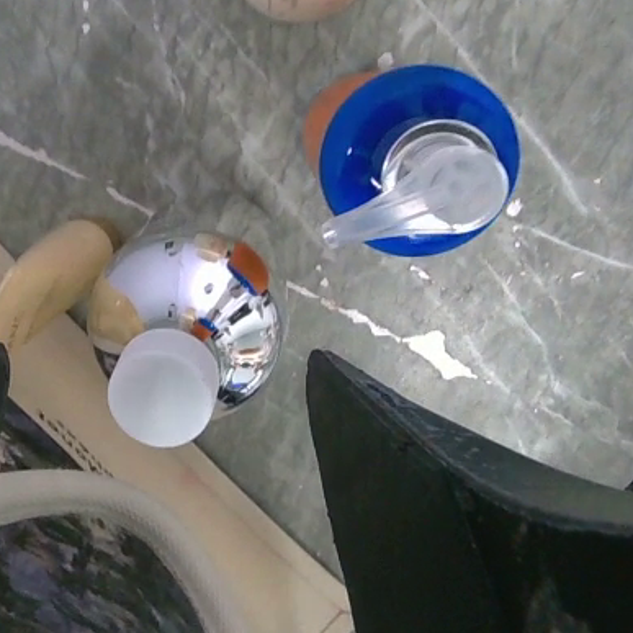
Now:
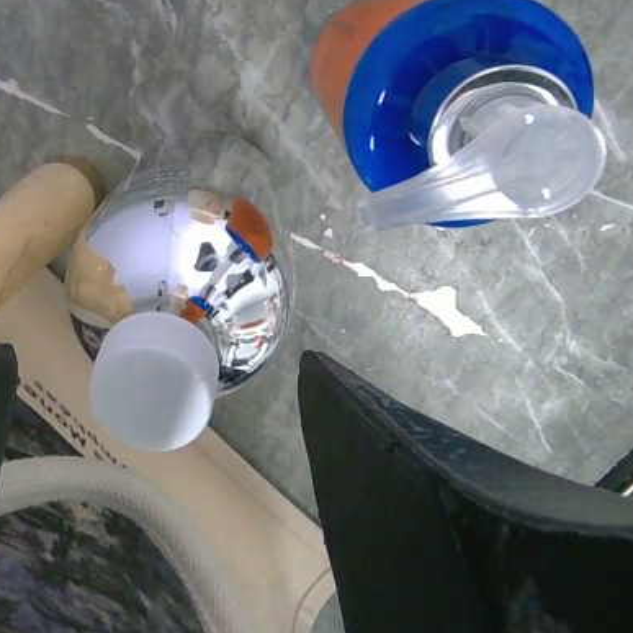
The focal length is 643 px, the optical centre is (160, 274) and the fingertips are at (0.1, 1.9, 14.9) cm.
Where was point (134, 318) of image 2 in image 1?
[147, 333]
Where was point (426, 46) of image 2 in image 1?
[382, 109]
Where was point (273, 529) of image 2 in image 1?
[281, 570]
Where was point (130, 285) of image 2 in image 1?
[143, 312]
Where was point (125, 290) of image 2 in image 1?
[138, 316]
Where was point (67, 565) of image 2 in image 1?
[86, 575]
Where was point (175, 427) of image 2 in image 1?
[181, 423]
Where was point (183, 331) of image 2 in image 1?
[190, 343]
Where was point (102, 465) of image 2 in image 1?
[116, 484]
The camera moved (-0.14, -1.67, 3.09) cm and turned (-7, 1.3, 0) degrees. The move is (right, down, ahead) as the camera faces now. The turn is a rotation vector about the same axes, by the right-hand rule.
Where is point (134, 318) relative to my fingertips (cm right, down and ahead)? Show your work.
In image 1: (147, 333)
Lens distortion: small
Without the rotation = (147, 333) rotated by (7, -1.3, 0) degrees = (132, 254)
Parallax in y = 254 - 318 = -64 px
Pixels from centre = 254 - 274 = -20 px
Depth = (focal length × move down - pixels from centre × move ahead) / parallax = (643 × (-1.67) - (-20) × 3.09) / (-64) = (-1073.81 - (-61.8)) / (-64) = -1012.01 / (-64) = 15.8 cm
Right of the camera = (x - centre x) × depth / focal length = (134 - 160) × 15.8 / 643 = -0.6 cm
Down from the camera = (y - centre y) × depth / focal length = (318 - 274) × 15.8 / 643 = 1.1 cm
From the fingertips = (right, down, depth) - fingertips = (-0.6, 1.1, 15.8) - (0.1, 1.9, 14.9) = (-0.7, -0.8, 0.9) cm
If I closed now, would that point be between the fingertips? maybe
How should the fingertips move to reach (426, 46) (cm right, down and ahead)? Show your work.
In image 1: (382, 109)
Lens distortion: small
Without the rotation = (382, 109) rotated by (7, -1.3, 0) degrees = (374, 24)
Parallax in x = 374 - 426 = -52 px
Pixels from centre = 374 - 160 = 214 px
Depth = (focal length × move right - pixels from centre × move ahead) / parallax = (643 × (-0.14) - 214 × 3.09) / (-52) = (-90.02 - 661.26) / (-52) = -751.28 / (-52) = 14.4 cm
Right of the camera = (x - centre x) × depth / focal length = (426 - 160) × 14.4 / 643 = 6.0 cm
Down from the camera = (y - centre y) × depth / focal length = (46 - 274) × 14.4 / 643 = -5.1 cm
From the fingertips = (right, down, depth) - fingertips = (6.0, -5.1, 14.4) - (0.1, 1.9, 14.9) = (5.9, -7.0, -0.5) cm
If I closed now, would that point be between the fingertips? no
